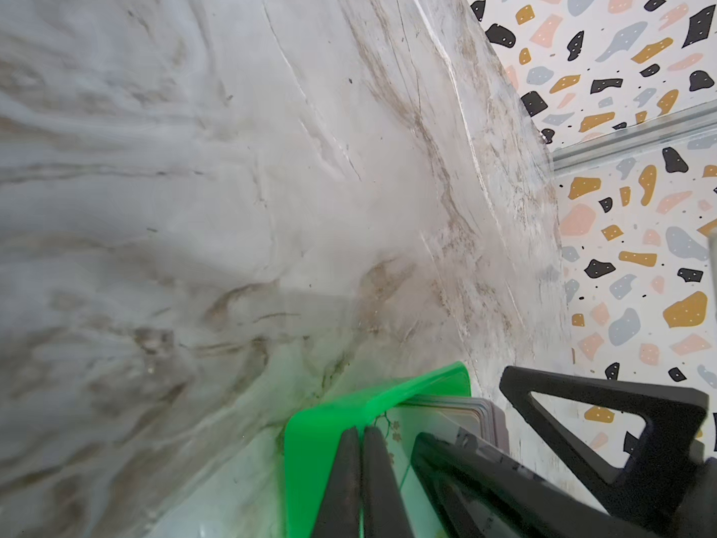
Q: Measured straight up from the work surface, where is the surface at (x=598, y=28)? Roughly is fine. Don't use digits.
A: Ten centimetres.
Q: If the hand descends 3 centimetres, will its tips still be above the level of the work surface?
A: Yes.
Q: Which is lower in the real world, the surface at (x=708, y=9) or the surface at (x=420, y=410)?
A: The surface at (x=420, y=410).
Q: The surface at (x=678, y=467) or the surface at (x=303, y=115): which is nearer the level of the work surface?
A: The surface at (x=303, y=115).
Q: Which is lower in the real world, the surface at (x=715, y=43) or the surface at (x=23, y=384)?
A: The surface at (x=23, y=384).
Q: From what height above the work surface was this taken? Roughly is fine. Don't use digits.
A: Eleven centimetres.
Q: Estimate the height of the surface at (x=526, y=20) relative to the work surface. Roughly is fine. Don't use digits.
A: Four centimetres.
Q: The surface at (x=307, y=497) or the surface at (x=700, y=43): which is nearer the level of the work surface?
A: The surface at (x=307, y=497).
